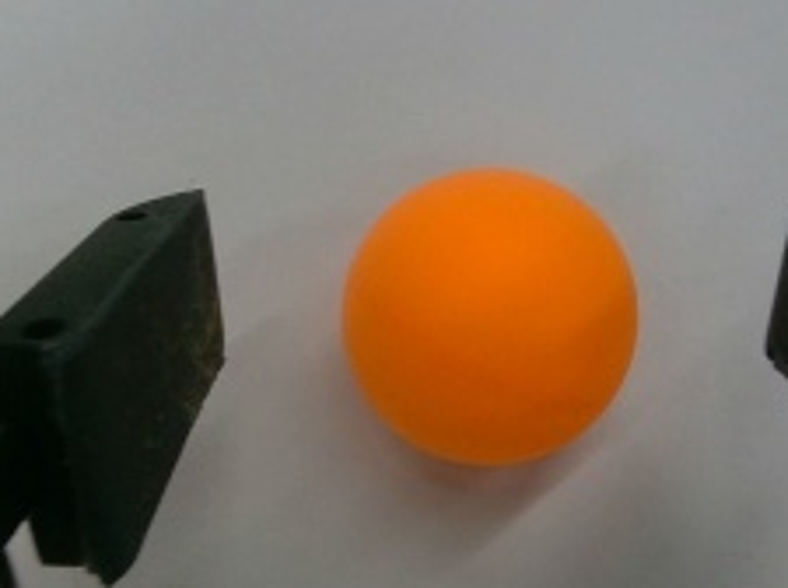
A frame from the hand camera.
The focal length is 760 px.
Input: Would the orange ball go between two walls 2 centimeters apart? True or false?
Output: False.
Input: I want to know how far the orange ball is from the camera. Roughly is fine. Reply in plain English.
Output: The distance between the lens and the orange ball is 9 centimeters.
